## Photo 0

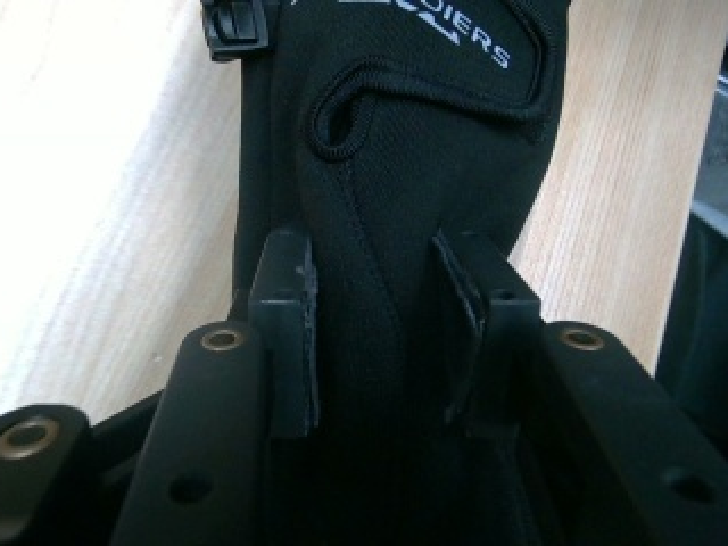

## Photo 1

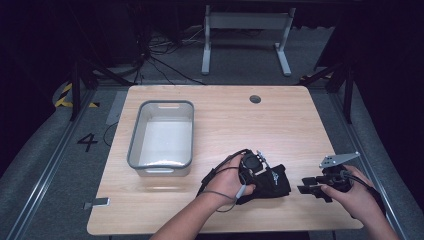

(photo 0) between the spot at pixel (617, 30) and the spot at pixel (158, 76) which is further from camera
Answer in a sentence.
Checking the spot at pixel (617, 30) against the spot at pixel (158, 76), the farther from the camera turns out to be the spot at pixel (617, 30).
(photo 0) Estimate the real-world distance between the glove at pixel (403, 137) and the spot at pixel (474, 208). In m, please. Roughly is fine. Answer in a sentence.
The 3D distance between the glove at pixel (403, 137) and the spot at pixel (474, 208) comes to 0.02 metres.
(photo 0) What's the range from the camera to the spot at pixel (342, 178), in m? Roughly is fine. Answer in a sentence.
The camera depth at the spot at pixel (342, 178) is 0.09 metres.
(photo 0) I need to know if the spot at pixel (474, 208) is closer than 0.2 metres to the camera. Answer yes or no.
Yes.
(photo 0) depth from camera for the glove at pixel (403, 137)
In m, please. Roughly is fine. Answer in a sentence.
The range from the camera to the glove at pixel (403, 137) is 0.09 metres.
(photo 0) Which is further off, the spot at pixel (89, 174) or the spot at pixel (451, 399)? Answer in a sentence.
Of the spot at pixel (89, 174) and the spot at pixel (451, 399), the one farther from the camera is the spot at pixel (89, 174).
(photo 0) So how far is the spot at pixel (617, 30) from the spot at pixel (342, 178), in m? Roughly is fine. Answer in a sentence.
distance from the spot at pixel (617, 30) to the spot at pixel (342, 178) is roughly 0.18 metres
